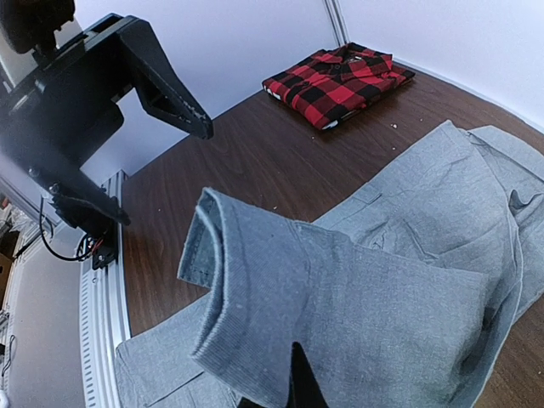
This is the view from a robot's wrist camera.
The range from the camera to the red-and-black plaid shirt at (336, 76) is 21 in.
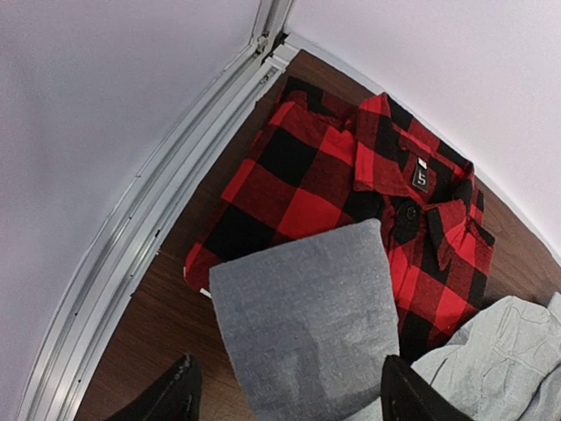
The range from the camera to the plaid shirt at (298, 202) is 8 in.
